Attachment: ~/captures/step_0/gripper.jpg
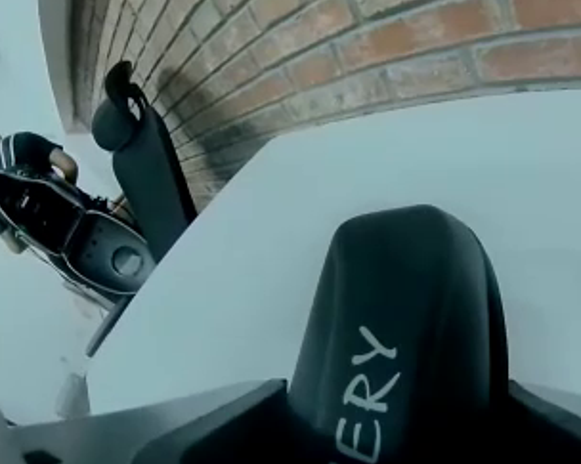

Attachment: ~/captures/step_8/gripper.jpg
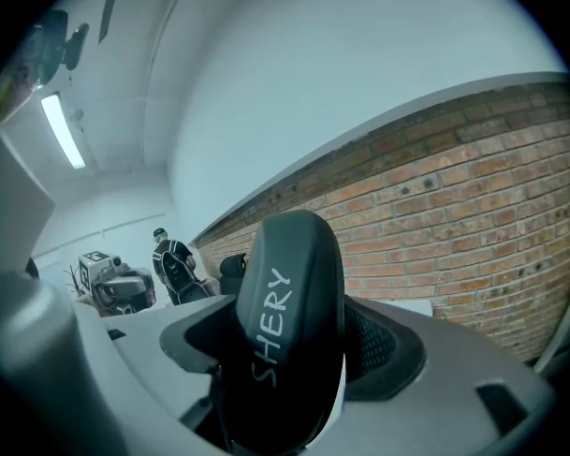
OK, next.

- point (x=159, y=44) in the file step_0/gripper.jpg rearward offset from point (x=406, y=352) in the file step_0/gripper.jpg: 60 cm
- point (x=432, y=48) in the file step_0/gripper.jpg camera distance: 29 cm
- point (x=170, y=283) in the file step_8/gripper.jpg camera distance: 126 cm
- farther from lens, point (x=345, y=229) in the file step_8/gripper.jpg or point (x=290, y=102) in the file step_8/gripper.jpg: Point (x=345, y=229) in the file step_8/gripper.jpg
